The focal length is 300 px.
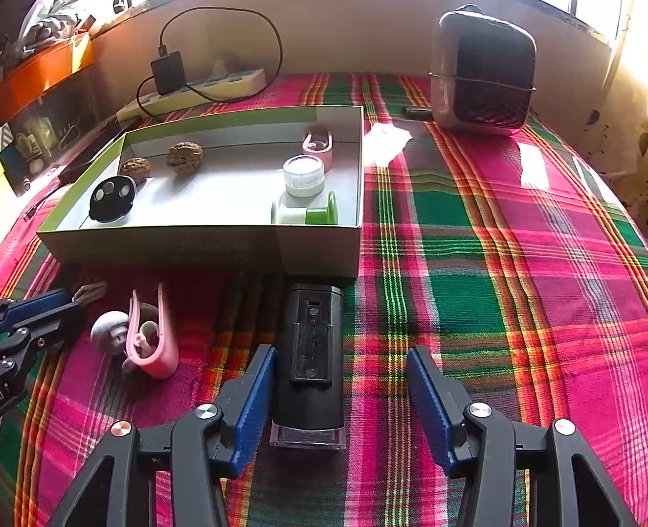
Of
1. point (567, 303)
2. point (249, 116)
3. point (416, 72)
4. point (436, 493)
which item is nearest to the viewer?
point (436, 493)

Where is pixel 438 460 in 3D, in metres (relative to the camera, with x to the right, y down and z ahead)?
(0.031, 0.054, 0.066)

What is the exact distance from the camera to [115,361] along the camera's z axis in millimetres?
125

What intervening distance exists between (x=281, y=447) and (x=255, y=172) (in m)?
0.19

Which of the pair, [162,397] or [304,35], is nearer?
[162,397]

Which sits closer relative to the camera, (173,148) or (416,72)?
(173,148)

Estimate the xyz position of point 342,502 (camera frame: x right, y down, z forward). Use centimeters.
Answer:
(0.6, 8.8, 8.5)

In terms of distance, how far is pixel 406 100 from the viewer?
34.1cm

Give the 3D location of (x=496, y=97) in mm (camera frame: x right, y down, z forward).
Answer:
(165, -166, 226)

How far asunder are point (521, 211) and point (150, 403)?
26.1 centimetres

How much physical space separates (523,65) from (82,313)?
1.373ft

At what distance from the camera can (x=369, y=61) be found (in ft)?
1.39

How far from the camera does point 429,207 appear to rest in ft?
0.62

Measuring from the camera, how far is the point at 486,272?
0.494ft

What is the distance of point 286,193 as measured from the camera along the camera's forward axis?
201mm

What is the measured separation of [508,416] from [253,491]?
0.361 ft

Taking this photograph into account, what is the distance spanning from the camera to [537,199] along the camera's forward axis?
7.73 inches

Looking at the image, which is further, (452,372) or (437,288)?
(437,288)

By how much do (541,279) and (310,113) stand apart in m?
0.21

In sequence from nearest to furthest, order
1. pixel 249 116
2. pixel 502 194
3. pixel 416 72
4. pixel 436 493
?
pixel 436 493 → pixel 502 194 → pixel 249 116 → pixel 416 72

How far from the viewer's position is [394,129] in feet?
0.89

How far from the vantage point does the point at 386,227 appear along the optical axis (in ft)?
0.58

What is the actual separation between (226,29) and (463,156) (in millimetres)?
453
